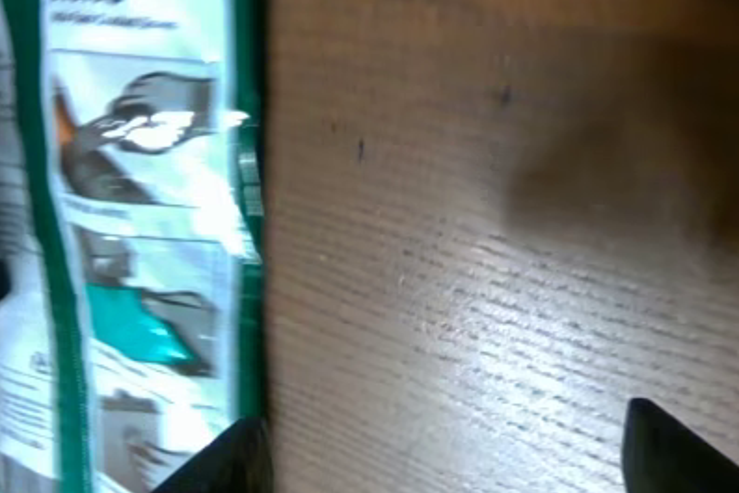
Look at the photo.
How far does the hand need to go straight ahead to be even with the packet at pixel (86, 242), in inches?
3.9in.
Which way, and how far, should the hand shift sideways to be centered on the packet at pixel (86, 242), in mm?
Probably 111mm left.
